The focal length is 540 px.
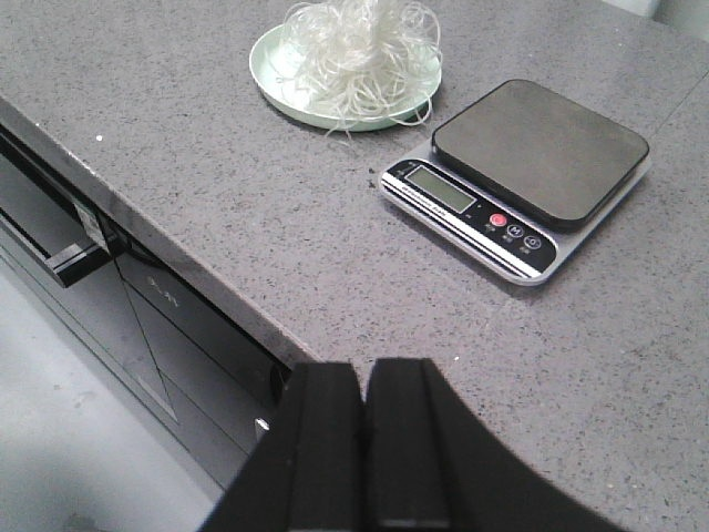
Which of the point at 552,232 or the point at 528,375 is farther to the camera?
the point at 552,232

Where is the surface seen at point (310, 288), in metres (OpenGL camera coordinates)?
(-0.028, -0.024, -0.373)

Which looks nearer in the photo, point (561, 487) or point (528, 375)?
point (561, 487)

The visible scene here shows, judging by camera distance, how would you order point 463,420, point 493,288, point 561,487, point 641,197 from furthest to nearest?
point 641,197, point 493,288, point 561,487, point 463,420

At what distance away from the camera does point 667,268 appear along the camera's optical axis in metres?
0.41

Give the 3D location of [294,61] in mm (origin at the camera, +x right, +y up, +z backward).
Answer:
(-56, 188, -538)

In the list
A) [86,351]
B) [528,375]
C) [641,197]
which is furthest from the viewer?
[86,351]

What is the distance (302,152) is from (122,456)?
0.93 metres

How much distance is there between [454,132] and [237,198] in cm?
18.1

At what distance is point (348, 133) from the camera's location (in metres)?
0.49

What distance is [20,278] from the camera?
4.447 feet

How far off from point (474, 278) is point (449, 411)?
30.3 centimetres

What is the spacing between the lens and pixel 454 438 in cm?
8.7

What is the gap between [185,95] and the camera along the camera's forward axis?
1.658 ft

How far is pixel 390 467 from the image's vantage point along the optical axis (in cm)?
8.4

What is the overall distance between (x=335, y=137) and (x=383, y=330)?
0.20 metres

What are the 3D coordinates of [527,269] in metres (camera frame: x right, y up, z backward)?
(0.120, -0.011, -0.371)

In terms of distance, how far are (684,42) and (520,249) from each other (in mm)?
458

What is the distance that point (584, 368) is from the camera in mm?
350

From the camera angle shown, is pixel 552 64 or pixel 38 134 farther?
pixel 552 64

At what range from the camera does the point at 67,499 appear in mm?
1066

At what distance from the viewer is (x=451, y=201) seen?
0.41 meters

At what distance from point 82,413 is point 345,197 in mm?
1017
